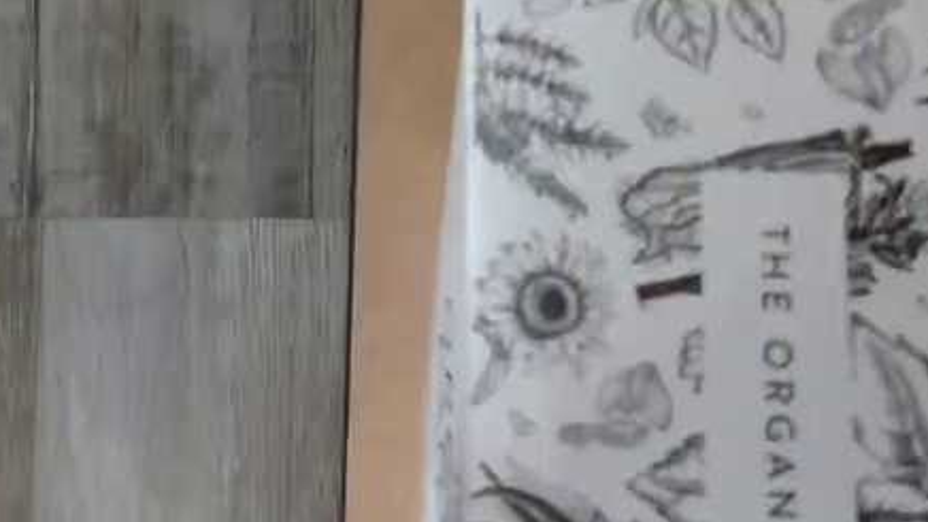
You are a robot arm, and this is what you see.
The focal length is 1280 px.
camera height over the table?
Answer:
0.319 m
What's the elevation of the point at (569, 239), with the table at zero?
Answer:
0.183 m
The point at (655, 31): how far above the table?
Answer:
0.183 m
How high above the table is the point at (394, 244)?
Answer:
0.000 m
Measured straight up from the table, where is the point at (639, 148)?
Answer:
0.184 m
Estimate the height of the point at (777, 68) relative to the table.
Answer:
0.184 m
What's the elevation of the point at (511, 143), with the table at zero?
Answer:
0.182 m
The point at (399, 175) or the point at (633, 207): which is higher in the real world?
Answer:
the point at (633, 207)
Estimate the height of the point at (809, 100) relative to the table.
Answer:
0.185 m
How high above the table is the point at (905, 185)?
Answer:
0.186 m
